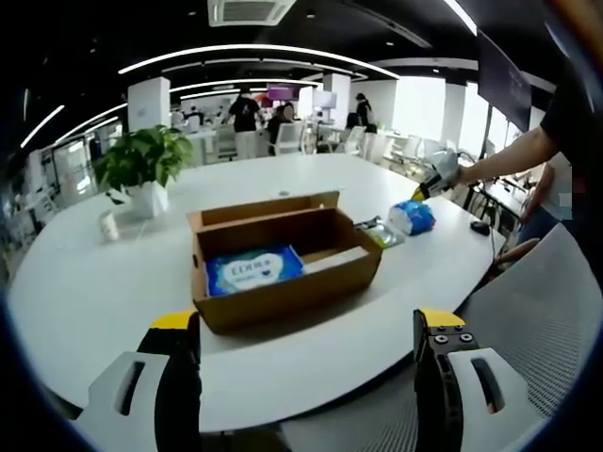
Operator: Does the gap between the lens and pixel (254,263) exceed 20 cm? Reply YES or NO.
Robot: YES
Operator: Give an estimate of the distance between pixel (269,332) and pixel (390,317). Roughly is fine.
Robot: Just about 20 cm.
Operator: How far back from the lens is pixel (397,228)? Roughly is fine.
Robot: Around 53 cm.
